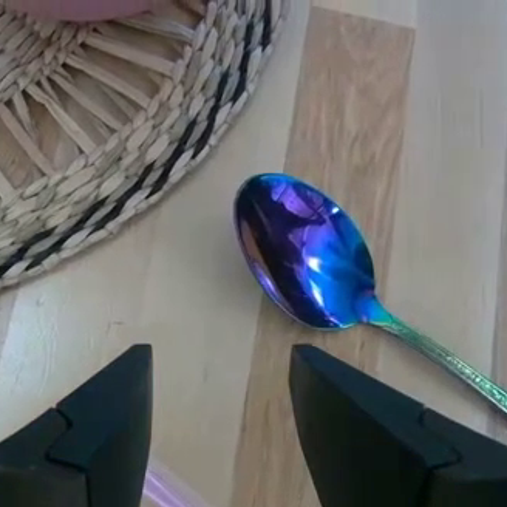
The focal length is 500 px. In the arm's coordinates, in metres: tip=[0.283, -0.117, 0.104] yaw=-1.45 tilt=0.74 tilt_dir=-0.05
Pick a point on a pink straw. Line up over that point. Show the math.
Pink straw: pixel (164, 492)
Spot straight below the gripper: (180, 410)
Gap right in the picture ~ -0.005 m
Gap up in the picture ~ -0.027 m
Picture right, in the arm's axes = (cos(yaw), sin(yaw)) = (cos(-1.45), sin(-1.45)) = (0.121, -0.993)
Picture up, in the arm's axes = (-sin(yaw), cos(yaw)) = (0.993, 0.121)
Move = gap right * picture right + gap up * picture up = -0.005 * (0.121, -0.993) + (-0.027) * (0.993, 0.121) = (-0.027, 0.002) m
Goal = tip + move = (0.283, -0.117) + (-0.027, 0.002) = (0.256, -0.115) m
Distance to move = sqrt((-0.027)**2 + 0.002**2) = 0.027 m
Lined up already (within 0.02 m)? 0.027 >= 0.02, so no
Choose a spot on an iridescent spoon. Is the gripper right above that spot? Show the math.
Iridescent spoon: pixel (308, 257)
Spot straight below the gripper: (180, 410)
Gap right in the picture ~ 0.037 m
Gap up in the picture ~ 0.046 m
Picture right, in the arm's axes = (cos(yaw), sin(yaw)) = (cos(-1.45), sin(-1.45)) = (0.121, -0.993)
Picture up, in the arm's axes = (-sin(yaw), cos(yaw)) = (0.993, 0.121)
Move = gap right * picture right + gap up * picture up = 0.037 * (0.121, -0.993) + 0.046 * (0.993, 0.121) = (0.050, -0.031) m
Goal = tip + move = (0.283, -0.117) + (0.050, -0.031) = (0.333, -0.148) m
Distance to move = sqrt(0.050**2 + (-0.031)**2) = 0.059 m
Lined up (within 0.02 m)? 0.059 >= 0.02, so no
